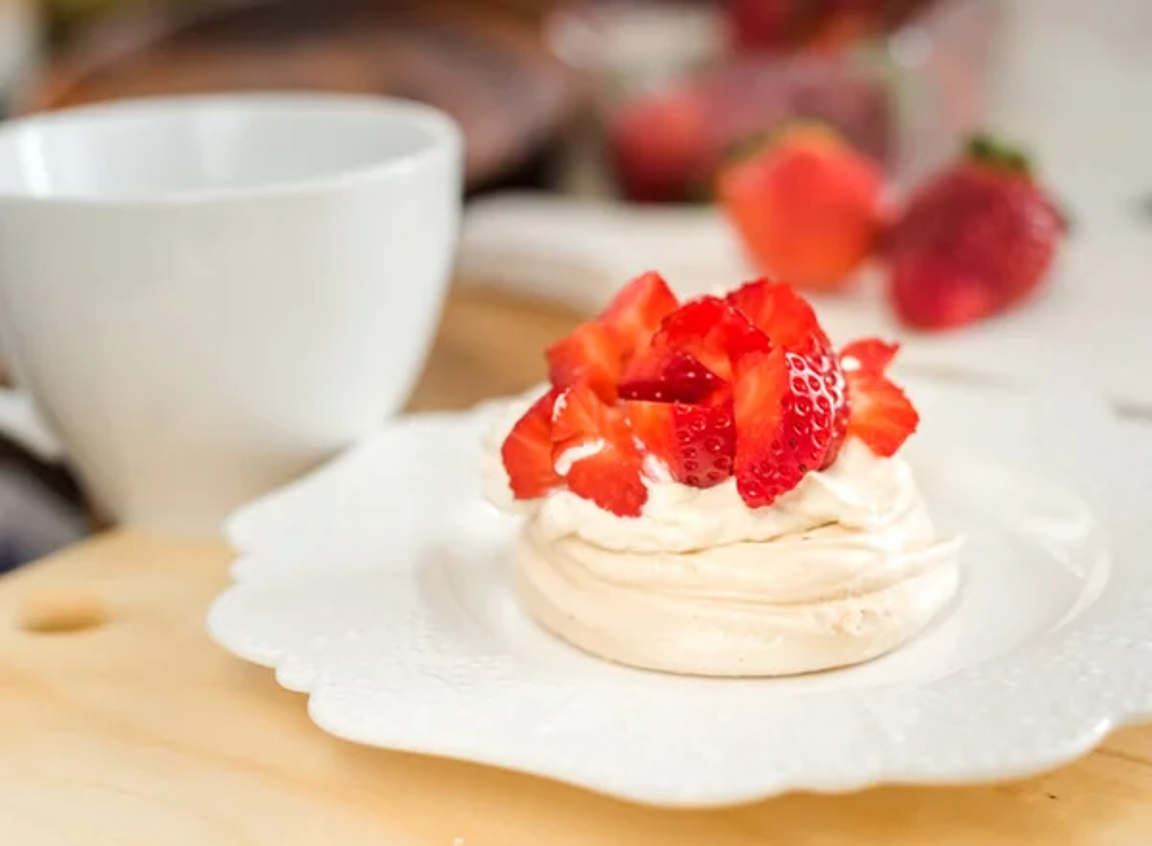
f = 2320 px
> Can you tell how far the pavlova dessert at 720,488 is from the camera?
It's 385 mm away.
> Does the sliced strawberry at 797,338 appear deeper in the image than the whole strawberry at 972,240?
No
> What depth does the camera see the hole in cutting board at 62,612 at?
About 425 mm.
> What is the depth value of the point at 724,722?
Around 352 mm.
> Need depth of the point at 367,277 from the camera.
It's roughly 459 mm from the lens.
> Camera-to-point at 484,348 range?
588 mm, roughly.
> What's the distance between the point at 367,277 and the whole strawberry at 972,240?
Approximately 165 mm.
